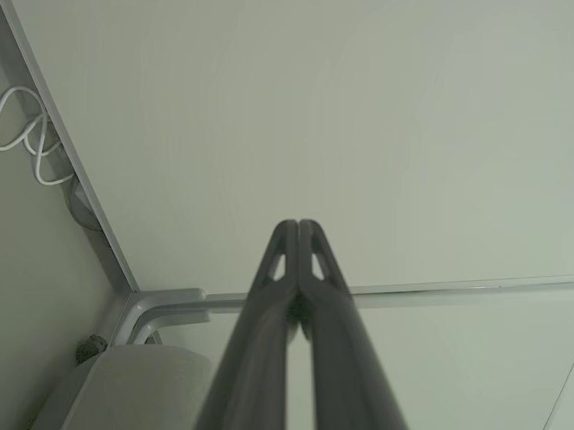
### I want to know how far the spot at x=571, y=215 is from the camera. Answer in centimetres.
76.5cm

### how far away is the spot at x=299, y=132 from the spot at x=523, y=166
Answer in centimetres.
44.8cm

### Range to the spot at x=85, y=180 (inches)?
30.9in

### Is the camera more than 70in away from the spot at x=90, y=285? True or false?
false

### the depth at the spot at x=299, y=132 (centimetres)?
70.0cm

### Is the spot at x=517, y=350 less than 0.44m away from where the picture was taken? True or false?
false

